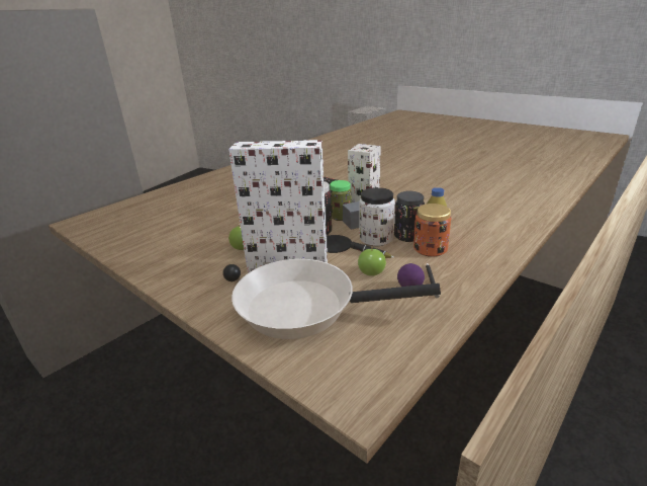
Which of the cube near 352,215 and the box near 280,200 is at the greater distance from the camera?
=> I think the cube.
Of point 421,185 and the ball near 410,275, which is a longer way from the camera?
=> Point 421,185, by depth.
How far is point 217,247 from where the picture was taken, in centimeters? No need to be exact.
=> About 110 cm.
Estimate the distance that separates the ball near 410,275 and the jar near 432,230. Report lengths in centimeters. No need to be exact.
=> Approximately 17 cm.
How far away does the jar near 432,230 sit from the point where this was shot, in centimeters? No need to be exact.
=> The camera is 98 cm from the jar near 432,230.
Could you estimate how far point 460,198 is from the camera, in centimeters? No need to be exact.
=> Roughly 132 cm.
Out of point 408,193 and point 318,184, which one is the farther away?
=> That would be point 408,193.
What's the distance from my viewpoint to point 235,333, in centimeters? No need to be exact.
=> I'd say 80 cm.
